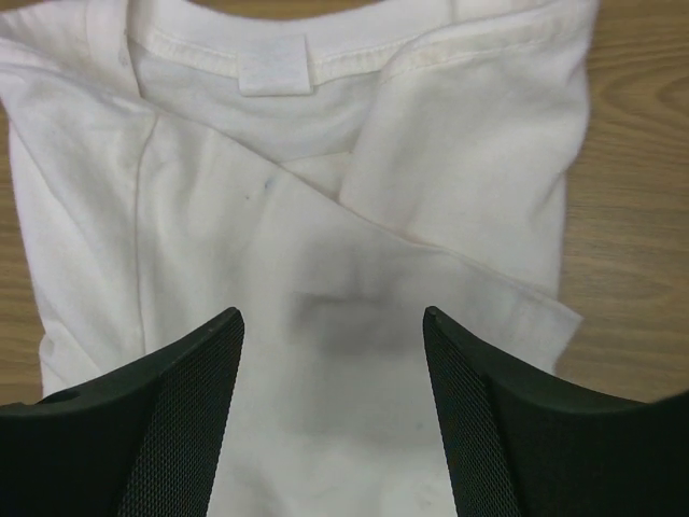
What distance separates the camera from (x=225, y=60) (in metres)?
0.195

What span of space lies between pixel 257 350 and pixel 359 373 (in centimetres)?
5.0

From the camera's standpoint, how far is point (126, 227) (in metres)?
0.209

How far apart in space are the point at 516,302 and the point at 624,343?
47mm

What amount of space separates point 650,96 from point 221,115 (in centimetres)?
18.3

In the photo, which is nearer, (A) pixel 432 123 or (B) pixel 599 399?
(B) pixel 599 399

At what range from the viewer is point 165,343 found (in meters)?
0.210

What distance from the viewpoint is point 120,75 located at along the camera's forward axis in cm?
20.4

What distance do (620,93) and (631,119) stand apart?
0.45 inches

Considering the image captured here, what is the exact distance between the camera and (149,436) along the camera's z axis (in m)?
0.081

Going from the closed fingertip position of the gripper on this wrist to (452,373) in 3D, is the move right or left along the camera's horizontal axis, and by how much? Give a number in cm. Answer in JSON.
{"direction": "right", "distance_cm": 3.4}

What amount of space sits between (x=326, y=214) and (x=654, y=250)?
137 mm

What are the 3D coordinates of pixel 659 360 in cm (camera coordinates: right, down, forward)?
(12.9, 4.1, 17.3)

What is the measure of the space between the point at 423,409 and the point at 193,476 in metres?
0.115

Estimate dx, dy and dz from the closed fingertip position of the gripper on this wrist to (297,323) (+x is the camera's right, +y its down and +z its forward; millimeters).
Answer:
(-17, 10, 49)

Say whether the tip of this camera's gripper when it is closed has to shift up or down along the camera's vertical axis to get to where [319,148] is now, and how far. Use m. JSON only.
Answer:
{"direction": "up", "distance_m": 0.070}

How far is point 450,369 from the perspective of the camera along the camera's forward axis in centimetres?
11.1

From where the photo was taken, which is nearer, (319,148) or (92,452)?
(92,452)

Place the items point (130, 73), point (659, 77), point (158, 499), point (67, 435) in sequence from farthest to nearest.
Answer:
1. point (130, 73)
2. point (659, 77)
3. point (158, 499)
4. point (67, 435)

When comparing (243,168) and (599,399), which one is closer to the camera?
(599,399)

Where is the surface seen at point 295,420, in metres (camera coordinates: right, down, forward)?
(-0.025, 0.076, 0.201)

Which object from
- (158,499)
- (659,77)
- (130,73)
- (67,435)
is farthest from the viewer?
(130,73)

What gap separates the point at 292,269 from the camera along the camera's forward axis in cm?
19.6

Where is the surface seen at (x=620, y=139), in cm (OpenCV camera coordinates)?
(11.1, -4.9, 17.0)

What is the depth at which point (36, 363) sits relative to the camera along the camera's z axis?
0.224 metres

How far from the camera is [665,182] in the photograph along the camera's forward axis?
16.8 centimetres

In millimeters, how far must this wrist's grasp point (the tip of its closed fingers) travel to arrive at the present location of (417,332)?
56
